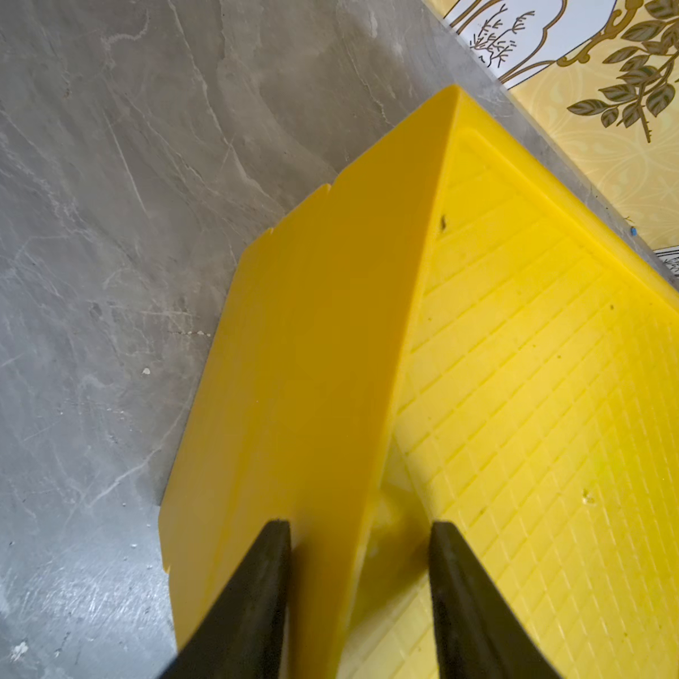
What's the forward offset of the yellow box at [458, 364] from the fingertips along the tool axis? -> 28 mm
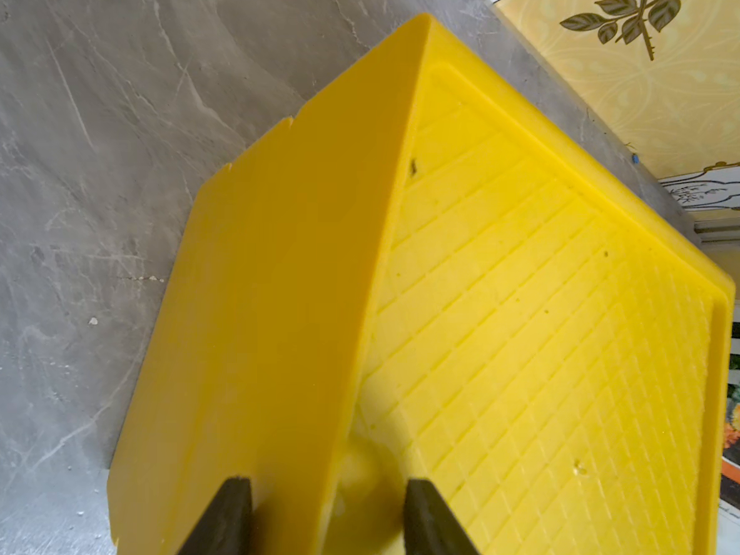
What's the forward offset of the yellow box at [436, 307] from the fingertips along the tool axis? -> 24 mm
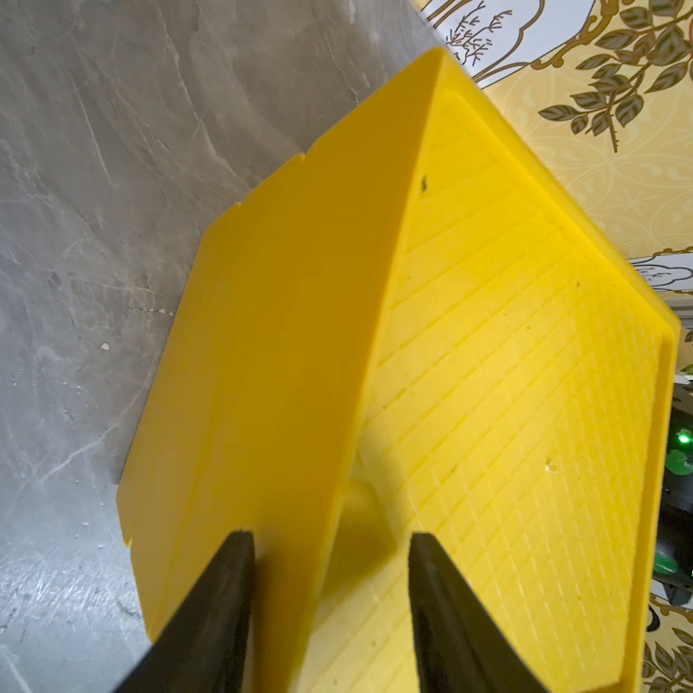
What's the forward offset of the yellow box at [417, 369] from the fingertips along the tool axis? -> 27 mm
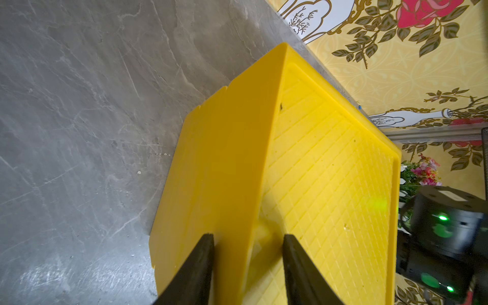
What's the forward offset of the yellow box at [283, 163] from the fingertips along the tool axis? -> 23 mm
